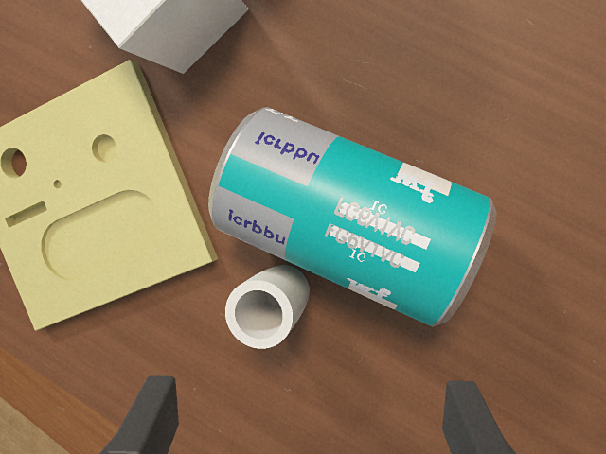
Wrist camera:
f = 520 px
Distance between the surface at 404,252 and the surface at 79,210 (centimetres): 20.3
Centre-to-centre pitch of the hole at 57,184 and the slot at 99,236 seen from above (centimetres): 4.1
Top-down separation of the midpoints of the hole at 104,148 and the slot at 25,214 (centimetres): 6.8
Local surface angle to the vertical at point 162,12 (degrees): 0
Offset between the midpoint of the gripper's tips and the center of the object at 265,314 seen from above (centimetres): 5.8
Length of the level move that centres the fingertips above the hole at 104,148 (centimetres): 16.8
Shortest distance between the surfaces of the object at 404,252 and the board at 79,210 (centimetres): 2.7
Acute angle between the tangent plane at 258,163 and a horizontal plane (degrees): 17
